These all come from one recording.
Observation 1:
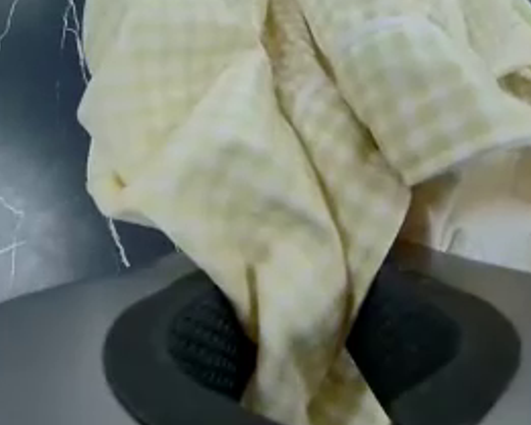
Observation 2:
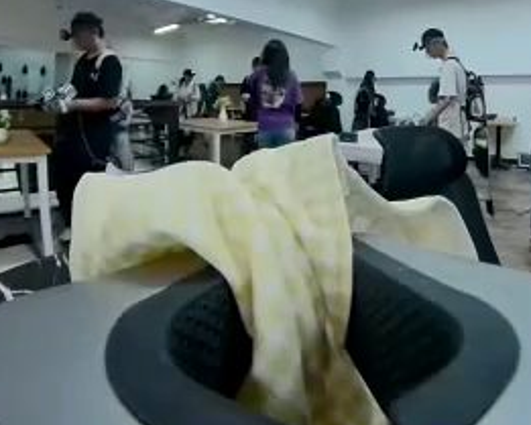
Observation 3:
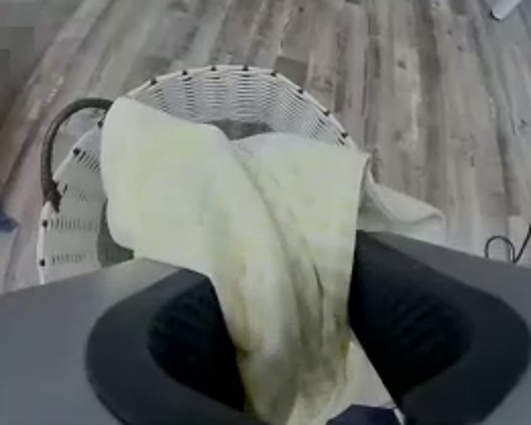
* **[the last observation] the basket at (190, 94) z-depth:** 47.0 cm
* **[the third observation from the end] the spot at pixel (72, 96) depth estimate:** 14.8 cm
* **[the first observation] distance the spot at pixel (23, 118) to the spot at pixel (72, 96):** 2.9 cm
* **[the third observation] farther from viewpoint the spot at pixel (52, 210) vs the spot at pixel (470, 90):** the spot at pixel (470, 90)
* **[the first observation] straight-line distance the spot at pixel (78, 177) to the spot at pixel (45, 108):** 5.0 cm
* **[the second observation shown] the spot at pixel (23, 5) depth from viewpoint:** 463.4 cm
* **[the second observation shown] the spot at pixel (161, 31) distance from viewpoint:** 528.5 cm
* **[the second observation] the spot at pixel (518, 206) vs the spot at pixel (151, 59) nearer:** the spot at pixel (518, 206)
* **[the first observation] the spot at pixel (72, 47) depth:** 16.0 cm
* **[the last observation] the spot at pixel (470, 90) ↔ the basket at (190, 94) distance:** 105.0 cm
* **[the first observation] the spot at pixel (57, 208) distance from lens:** 12.9 cm
